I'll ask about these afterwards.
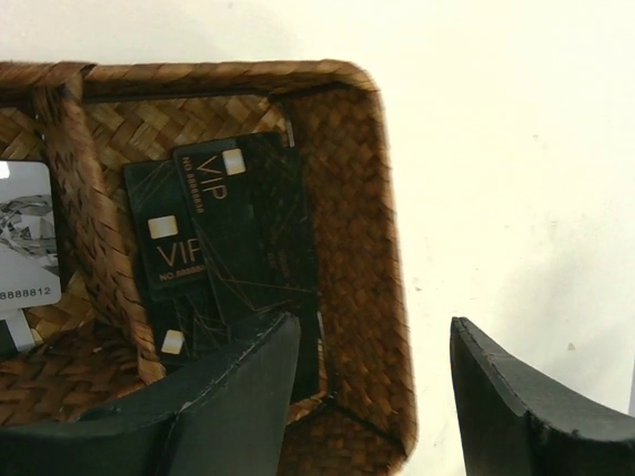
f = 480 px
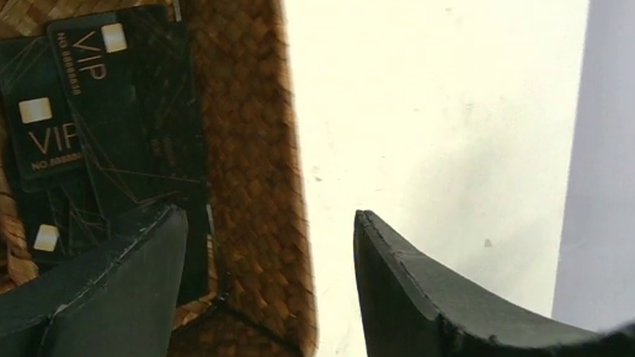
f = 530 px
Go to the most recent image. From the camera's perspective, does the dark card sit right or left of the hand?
left
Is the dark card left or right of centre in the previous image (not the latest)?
left
